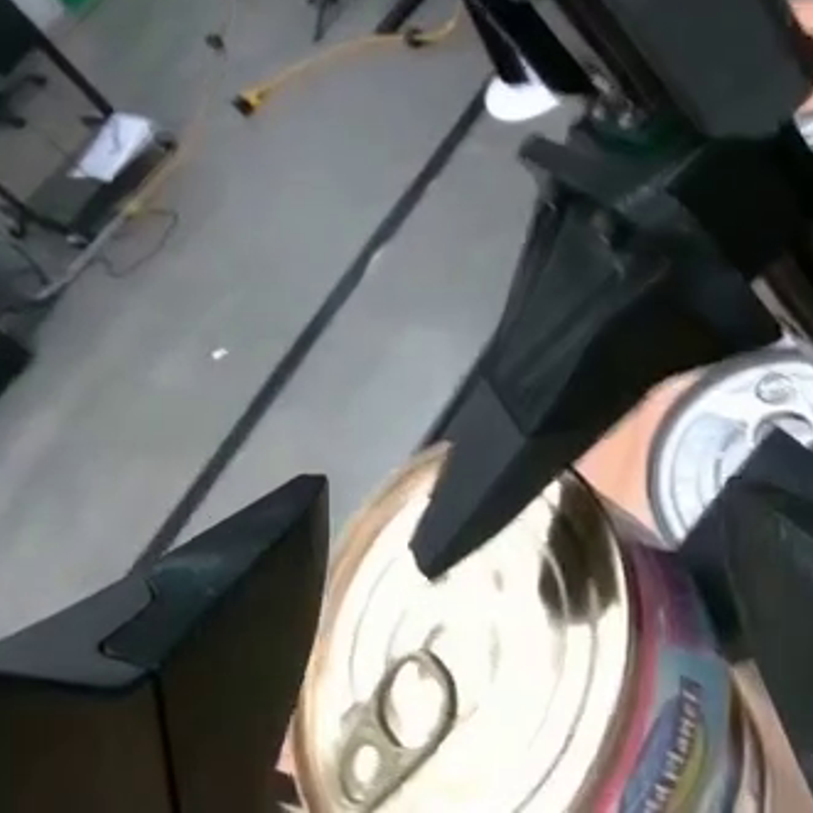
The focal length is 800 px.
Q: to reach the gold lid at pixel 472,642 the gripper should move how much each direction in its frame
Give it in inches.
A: left by 0.3 / down by 1.9 / forward by 1.3
